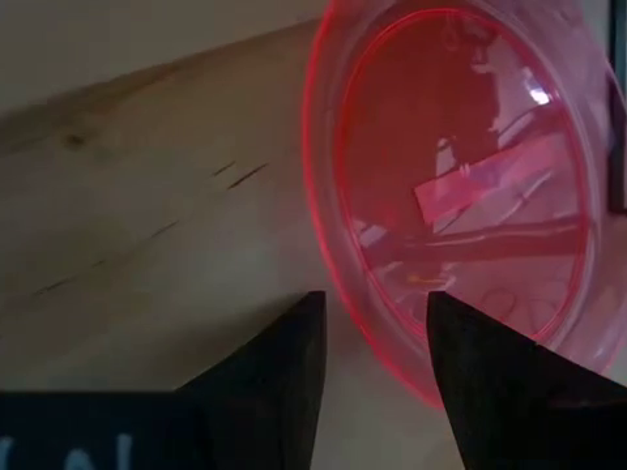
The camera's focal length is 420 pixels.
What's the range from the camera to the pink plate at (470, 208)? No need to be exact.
about 14 centimeters

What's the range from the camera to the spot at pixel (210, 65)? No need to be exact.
about 11 centimeters

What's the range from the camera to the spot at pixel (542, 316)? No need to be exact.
about 15 centimeters

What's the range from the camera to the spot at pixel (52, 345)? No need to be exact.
about 9 centimeters

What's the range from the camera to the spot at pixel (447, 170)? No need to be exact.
about 13 centimeters

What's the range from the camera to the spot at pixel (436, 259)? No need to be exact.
about 13 centimeters

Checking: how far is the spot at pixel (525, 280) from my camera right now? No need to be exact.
about 15 centimeters

